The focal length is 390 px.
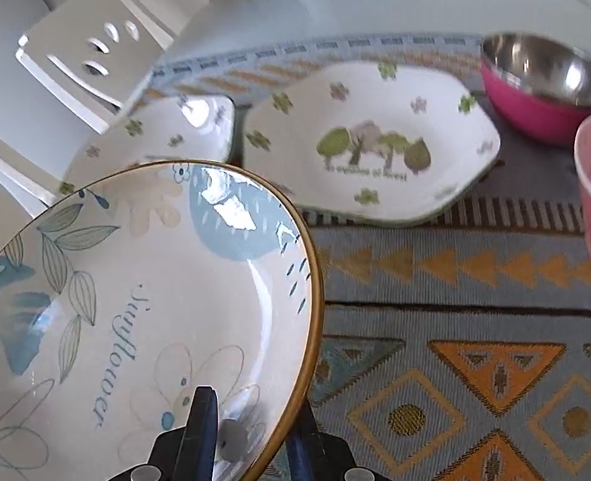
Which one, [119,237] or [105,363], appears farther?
[119,237]

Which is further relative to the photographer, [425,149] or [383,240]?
[425,149]

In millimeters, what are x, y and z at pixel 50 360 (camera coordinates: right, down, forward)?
(-116, 54, 151)

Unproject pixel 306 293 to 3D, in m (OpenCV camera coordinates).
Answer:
(0.004, 0.017, 0.122)

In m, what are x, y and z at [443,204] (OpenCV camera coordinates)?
(0.085, -0.022, 0.211)

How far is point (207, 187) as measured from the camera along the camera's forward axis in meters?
0.182

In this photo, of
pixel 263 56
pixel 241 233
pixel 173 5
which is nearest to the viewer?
pixel 241 233

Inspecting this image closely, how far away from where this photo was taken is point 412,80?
0.308 meters

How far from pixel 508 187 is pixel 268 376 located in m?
0.228

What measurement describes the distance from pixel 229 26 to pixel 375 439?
24.82 inches

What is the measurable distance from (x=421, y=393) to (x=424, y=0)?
22.86 inches

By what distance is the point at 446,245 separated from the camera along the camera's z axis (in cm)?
23.4

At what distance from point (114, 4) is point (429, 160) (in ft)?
2.482

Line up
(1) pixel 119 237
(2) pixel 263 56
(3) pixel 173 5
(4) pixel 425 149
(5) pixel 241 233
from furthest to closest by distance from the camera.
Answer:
(3) pixel 173 5 → (2) pixel 263 56 → (4) pixel 425 149 → (1) pixel 119 237 → (5) pixel 241 233

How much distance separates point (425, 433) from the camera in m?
0.169

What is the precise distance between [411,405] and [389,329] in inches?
1.78

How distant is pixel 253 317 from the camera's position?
0.143 meters

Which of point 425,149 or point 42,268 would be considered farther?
point 425,149

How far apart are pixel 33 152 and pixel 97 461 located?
3.539 ft

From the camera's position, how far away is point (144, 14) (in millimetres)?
731

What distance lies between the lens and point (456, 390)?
7.06 inches

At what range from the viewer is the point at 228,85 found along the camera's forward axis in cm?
43.0

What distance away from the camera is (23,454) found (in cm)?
11.8
